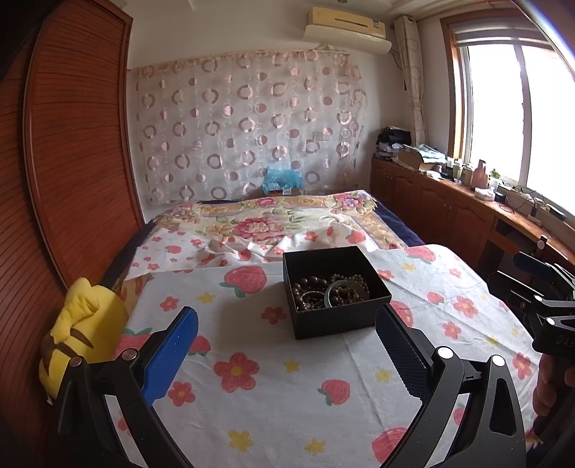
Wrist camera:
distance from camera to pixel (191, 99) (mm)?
About 1566 mm from the camera.

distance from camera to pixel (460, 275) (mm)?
About 360 mm from the camera.

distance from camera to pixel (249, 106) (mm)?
About 1713 mm from the camera.

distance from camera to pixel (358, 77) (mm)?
About 1662 mm from the camera.

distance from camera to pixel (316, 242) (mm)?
About 1021 mm from the camera.

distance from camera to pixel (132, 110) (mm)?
About 1446 mm from the camera.

